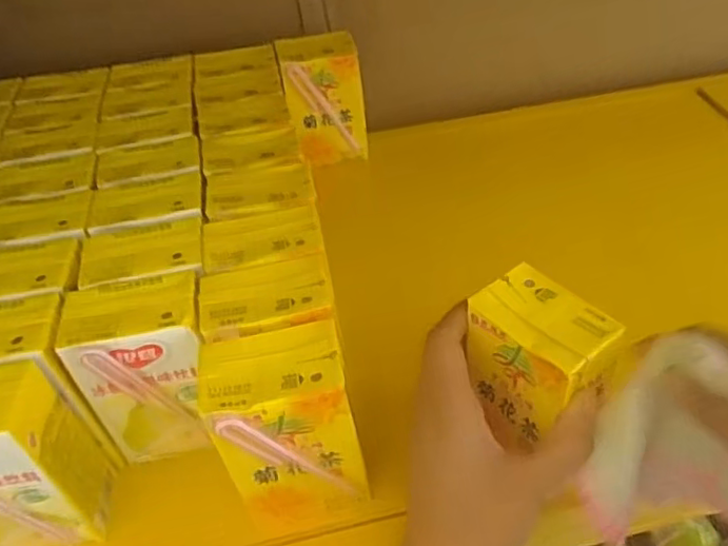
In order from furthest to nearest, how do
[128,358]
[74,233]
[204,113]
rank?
[204,113]
[74,233]
[128,358]

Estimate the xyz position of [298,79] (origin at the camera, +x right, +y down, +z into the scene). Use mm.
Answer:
(-52, -157, 524)

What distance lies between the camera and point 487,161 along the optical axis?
0.638m

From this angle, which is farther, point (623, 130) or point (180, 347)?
point (623, 130)

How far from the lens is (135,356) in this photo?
321 mm

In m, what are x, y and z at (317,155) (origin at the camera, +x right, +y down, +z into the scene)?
(-0.040, -0.103, 0.566)

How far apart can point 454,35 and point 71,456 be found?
119.2 cm

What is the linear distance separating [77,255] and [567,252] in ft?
1.386

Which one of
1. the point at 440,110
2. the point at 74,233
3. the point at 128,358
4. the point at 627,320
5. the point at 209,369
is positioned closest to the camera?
the point at 209,369

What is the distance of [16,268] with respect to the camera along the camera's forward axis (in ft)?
1.162

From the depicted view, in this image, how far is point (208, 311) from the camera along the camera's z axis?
1.044ft

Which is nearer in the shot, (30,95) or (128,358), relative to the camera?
(128,358)

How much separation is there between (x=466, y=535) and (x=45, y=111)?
414 millimetres

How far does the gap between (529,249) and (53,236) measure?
411mm

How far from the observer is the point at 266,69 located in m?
0.507

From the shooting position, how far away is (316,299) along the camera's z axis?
31.7cm

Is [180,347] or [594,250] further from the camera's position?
[594,250]

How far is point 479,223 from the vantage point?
63.7cm

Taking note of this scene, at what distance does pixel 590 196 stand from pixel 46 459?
0.491 m

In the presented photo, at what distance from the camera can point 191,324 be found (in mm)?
314

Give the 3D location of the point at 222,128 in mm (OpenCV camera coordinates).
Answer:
(-95, -99, 444)

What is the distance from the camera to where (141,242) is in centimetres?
36.0

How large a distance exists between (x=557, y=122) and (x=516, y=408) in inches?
15.92
